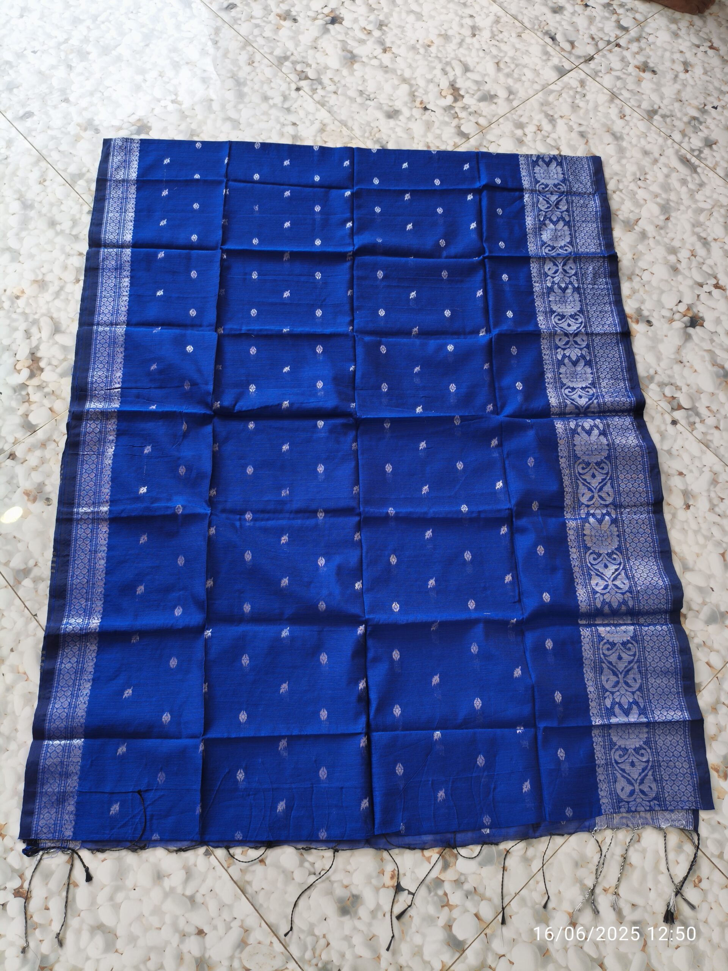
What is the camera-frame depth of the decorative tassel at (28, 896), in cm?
113.9
